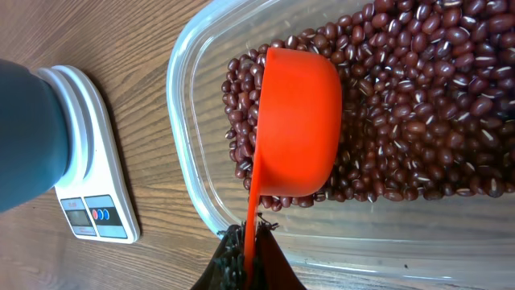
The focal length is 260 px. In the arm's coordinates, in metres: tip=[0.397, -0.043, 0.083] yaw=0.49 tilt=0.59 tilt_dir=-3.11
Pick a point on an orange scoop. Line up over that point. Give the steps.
Orange scoop: pixel (299, 120)
Spot straight below the gripper: (303, 197)
Error right in the picture ≈ 0.009 m
Error up in the picture ≈ 0.043 m
Picture right, in the arm's axes = (cos(yaw), sin(yaw)) = (cos(0.49), sin(0.49)) = (0.882, 0.471)
Picture up, in the arm's axes = (-sin(yaw), cos(yaw)) = (-0.471, 0.882)
Move = error right × picture right + error up × picture up = 0.009 × (0.882, 0.471) + 0.043 × (-0.471, 0.882) = (-0.012, 0.042) m
Goal = tip + move = (0.397, -0.043) + (-0.012, 0.042) = (0.385, -0.001) m
Distance to move = √((-0.012)² + 0.042²) = 0.044 m
Lined up already (within 0.02 m)? 0.044 ≥ 0.02, so no
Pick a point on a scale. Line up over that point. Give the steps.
Scale: pixel (93, 198)
Spot straight below the gripper: (303, 197)
Error right in the picture ≈ -0.268 m
Error up in the picture ≈ -0.068 m
Picture right, in the arm's axes = (cos(yaw), sin(yaw)) = (cos(0.49), sin(0.49)) = (0.882, 0.471)
Picture up, in the arm's axes = (-sin(yaw), cos(yaw)) = (-0.471, 0.882)
Move = error right × picture right + error up × picture up = -0.268 × (0.882, 0.471) + (-0.068) × (-0.471, 0.882) = (-0.204, -0.186) m
Goal = tip + move = (0.397, -0.043) + (-0.204, -0.186) = (0.193, -0.229) m
Distance to move = √((-0.204)² + (-0.186)²) = 0.276 m
Lined up already (within 0.02 m)? 0.276 ≥ 0.02, so no
